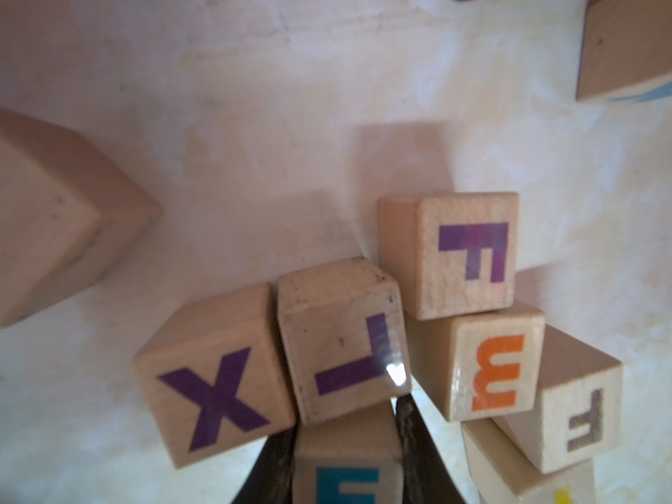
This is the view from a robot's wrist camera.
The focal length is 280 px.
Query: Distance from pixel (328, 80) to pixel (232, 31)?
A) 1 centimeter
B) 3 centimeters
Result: B) 3 centimeters
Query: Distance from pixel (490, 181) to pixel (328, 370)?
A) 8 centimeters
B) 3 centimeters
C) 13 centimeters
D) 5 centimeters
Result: A) 8 centimeters
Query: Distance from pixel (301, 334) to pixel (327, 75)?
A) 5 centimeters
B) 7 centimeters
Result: B) 7 centimeters
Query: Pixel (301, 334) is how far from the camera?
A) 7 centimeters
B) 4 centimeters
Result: A) 7 centimeters
